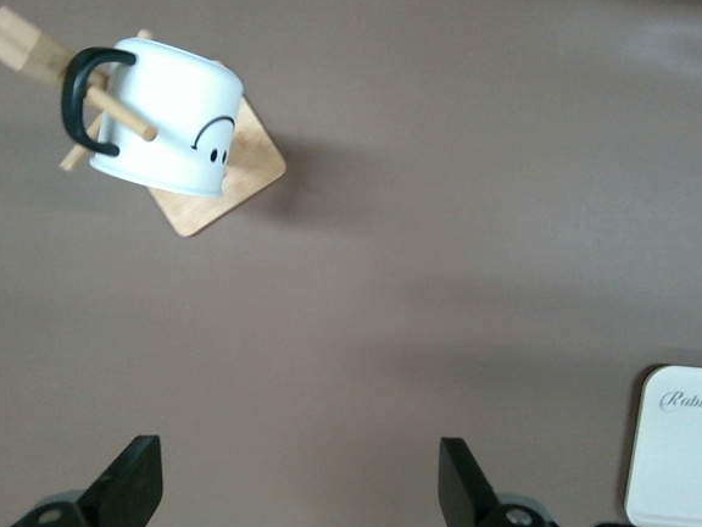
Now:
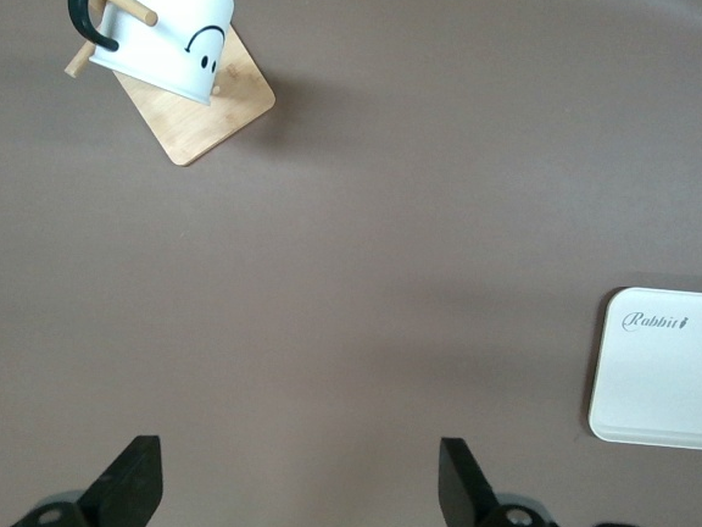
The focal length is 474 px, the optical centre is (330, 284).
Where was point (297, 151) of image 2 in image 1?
[309, 221]
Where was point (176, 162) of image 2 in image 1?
[181, 233]
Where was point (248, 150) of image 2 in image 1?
[256, 220]
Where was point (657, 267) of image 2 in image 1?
[697, 343]
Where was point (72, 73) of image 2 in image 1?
[68, 168]
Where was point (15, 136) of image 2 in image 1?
[14, 204]
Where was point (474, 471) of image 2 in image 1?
on the gripper
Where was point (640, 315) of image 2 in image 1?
[679, 394]
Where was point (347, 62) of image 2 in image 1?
[362, 129]
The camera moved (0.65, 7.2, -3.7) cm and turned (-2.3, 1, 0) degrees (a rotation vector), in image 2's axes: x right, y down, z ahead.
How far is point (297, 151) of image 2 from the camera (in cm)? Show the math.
In image 1: (309, 221)
Lens distortion: small
Without the rotation = (309, 221) rotated by (2.3, -1, 0) degrees = (301, 201)
Parallax in y = 201 - 151 = 50 px
Pixels from centre = 201 - 284 = -83 px
Depth = (focal length * move down - pixels from centre * move ahead) / parallax = (474 * 7.2 - (-83) * (-3.7)) / 50 = (3412.8 - 307.1) / 50 = 3105.7 / 50 = 62.1 cm
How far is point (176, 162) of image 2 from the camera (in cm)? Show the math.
In image 1: (181, 233)
Lens distortion: small
Without the rotation = (181, 233) rotated by (2.3, -1, 0) degrees = (171, 213)
Parallax in y = 213 - 162 = 51 px
Pixels from centre = 213 - 284 = -71 px
Depth = (focal length * move down - pixels from centre * move ahead) / parallax = (474 * 7.2 - (-71) * (-3.7)) / 51 = (3412.8 - 262.7) / 51 = 3150.1 / 51 = 61.8 cm
